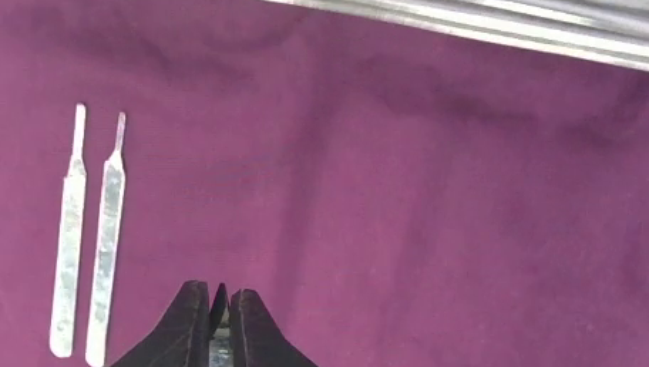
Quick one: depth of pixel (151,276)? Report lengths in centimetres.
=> 26.1
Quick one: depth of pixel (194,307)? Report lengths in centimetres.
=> 12.0
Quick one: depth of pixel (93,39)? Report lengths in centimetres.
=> 22.9
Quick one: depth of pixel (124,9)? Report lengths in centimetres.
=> 22.6
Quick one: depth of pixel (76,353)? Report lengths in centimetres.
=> 27.6
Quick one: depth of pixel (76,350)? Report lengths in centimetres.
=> 27.6
